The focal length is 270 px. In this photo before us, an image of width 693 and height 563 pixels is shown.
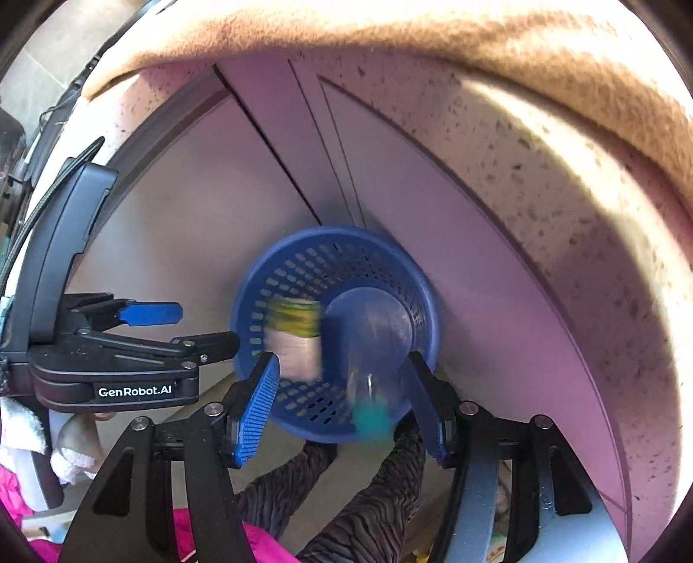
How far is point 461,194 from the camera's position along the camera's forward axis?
0.106 m

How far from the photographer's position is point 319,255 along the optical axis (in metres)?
0.331

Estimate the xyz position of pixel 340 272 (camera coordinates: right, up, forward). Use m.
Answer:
(-0.003, 0.022, 0.383)

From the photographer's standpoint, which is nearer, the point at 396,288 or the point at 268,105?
the point at 268,105

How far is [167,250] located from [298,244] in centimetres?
14.6

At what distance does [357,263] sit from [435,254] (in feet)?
0.539

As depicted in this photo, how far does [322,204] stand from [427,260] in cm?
16.7

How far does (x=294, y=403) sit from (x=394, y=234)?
10.33 inches

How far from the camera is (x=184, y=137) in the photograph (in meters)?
0.142

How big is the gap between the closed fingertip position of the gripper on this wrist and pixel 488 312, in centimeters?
10.4

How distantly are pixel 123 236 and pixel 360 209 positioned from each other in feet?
0.920

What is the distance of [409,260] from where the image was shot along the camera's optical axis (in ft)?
0.887

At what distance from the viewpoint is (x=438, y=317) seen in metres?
0.259

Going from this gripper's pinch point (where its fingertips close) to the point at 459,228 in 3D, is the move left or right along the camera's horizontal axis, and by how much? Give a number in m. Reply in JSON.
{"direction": "right", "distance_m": 0.061}

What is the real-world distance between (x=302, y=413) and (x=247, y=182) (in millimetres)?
296

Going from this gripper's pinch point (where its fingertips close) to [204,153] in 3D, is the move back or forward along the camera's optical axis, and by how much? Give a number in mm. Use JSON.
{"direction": "forward", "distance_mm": 38}

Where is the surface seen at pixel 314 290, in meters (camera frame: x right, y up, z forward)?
(-0.044, -0.004, 0.410)

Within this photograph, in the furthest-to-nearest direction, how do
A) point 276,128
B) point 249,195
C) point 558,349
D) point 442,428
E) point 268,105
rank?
point 249,195, point 276,128, point 268,105, point 558,349, point 442,428

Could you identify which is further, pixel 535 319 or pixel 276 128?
pixel 276 128

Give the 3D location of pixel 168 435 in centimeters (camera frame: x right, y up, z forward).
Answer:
(-5.5, -4.7, 6.1)

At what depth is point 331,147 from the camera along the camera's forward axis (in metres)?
0.246

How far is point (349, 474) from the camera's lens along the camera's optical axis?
72.3 cm

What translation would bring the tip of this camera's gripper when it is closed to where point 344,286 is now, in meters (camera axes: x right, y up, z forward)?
(0.002, 0.040, 0.298)

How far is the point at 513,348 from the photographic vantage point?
0.492 ft

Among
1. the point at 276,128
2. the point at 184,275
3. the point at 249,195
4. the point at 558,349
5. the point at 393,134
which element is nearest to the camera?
the point at 558,349

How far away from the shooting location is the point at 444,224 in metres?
0.145

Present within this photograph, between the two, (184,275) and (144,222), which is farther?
(184,275)
